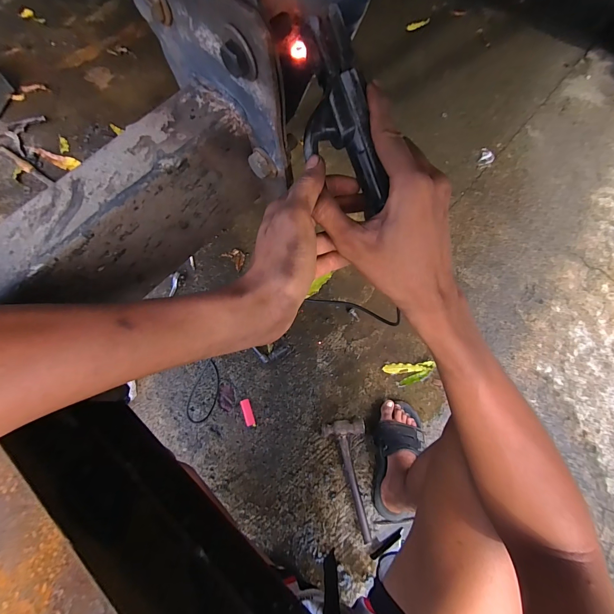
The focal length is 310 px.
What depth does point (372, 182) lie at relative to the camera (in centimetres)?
25.1

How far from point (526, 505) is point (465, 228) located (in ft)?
3.091

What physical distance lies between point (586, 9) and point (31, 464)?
8.081 feet

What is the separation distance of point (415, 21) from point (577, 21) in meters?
0.778

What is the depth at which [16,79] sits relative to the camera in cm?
121.8

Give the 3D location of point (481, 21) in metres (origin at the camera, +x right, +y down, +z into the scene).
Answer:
(0.784, -1.282, 1.415)

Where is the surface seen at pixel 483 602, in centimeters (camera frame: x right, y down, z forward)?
(17.6, 29.5, 31.5)

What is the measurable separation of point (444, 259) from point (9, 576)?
0.299 m

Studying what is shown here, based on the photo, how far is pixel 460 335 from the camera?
24.3 centimetres

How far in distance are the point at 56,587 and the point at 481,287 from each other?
41.56 inches

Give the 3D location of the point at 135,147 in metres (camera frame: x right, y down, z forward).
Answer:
(-0.119, -0.110, 0.218)

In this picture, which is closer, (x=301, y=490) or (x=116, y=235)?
(x=116, y=235)

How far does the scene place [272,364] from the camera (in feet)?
2.839

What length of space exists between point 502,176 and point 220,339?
4.180 feet

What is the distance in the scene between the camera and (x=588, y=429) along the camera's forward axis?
2.695 ft

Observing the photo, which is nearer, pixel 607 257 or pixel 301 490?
pixel 301 490

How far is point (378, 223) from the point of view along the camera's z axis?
0.763 ft

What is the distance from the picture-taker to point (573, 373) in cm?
86.5

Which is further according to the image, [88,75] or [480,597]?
[88,75]

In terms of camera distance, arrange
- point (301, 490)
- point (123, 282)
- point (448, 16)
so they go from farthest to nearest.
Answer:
1. point (448, 16)
2. point (301, 490)
3. point (123, 282)

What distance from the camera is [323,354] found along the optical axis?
885mm

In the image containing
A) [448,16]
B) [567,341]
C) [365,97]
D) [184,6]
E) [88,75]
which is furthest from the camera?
[448,16]

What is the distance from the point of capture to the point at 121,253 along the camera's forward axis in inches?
9.21
